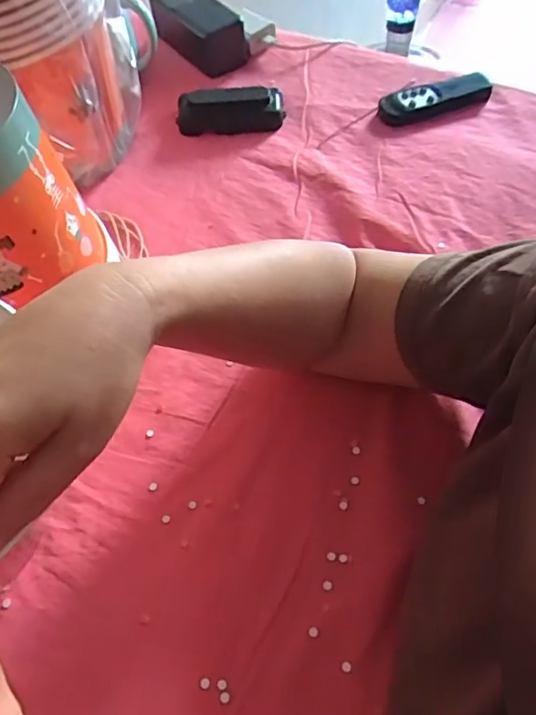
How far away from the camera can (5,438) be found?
20.0 cm

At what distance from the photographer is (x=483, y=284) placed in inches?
12.32

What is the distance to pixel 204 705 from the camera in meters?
0.31

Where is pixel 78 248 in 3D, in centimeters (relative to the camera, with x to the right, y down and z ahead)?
(-13.3, -7.6, 39.5)

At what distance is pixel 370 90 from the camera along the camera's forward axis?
24.46 inches

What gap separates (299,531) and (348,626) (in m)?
0.06

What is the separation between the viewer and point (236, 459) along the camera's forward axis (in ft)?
1.28

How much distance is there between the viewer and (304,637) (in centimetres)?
32.9

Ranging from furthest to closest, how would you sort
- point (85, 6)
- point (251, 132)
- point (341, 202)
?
point (251, 132) > point (341, 202) > point (85, 6)

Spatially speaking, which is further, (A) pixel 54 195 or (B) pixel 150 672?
(A) pixel 54 195

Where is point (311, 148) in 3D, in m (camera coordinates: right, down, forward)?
(0.043, -0.207, 0.567)

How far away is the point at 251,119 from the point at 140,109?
0.382 ft

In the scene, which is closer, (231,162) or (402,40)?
(231,162)

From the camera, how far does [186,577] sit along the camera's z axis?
351 mm

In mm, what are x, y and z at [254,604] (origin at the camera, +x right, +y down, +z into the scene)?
(-8, 150, 340)

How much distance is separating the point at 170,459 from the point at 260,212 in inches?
9.65

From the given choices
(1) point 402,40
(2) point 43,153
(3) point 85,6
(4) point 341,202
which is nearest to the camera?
(2) point 43,153

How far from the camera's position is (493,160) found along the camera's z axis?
1.751 feet

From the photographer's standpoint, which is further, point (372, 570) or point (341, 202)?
point (341, 202)

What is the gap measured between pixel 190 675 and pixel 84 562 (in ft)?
0.32

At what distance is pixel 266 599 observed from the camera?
1.120 feet

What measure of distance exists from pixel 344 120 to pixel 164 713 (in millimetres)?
540

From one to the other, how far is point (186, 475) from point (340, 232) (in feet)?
0.83
